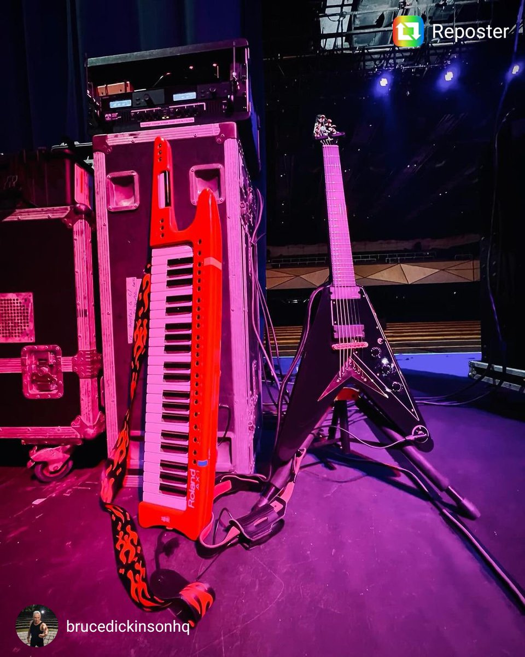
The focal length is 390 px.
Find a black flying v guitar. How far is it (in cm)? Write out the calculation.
Pixel: (344, 341)
Edges: (281, 483), (326, 118)
Size in the image = sqrt((326 - 281)**2 + (483 - 118)**2) = 368 px
Physical size ~ 105.9 cm
Depth = focal length * physical size / size in the image = 390 * 105.9 / 368 = 112.2 cm
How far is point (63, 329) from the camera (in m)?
1.247
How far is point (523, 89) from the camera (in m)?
1.760
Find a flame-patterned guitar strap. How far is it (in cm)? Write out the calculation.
Pixel: (118, 516)
Edges: (145, 269), (153, 608)
Size in the image = sqrt((153 - 145)**2 + (608 - 269)**2) = 339 px
Physical size ~ 79.1 cm
Depth = focal length * physical size / size in the image = 390 * 79.1 / 339 = 91.0 cm
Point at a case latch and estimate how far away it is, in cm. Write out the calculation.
Pixel: (42, 372)
Edges: (39, 345), (44, 398)
Size in the image = sqrt((44 - 39)**2 + (398 - 345)**2) = 53 px
Physical size ~ 17.3 cm
Depth = focal length * physical size / size in the image = 390 * 17.3 / 53 = 127.3 cm
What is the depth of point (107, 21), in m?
1.704
